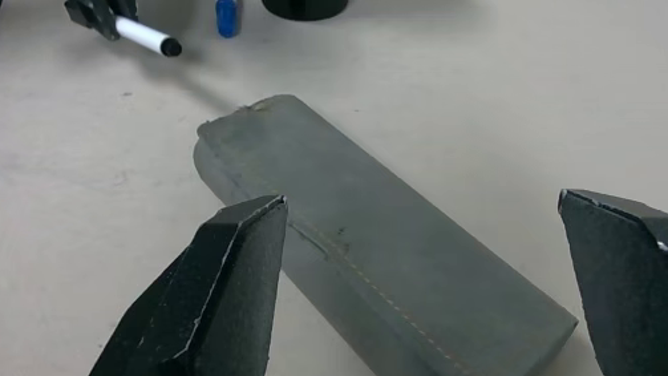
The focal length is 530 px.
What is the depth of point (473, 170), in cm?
23.5
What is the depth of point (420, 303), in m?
0.161
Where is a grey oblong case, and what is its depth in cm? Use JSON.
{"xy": [384, 263], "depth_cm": 17.0}
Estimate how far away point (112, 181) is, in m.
0.220
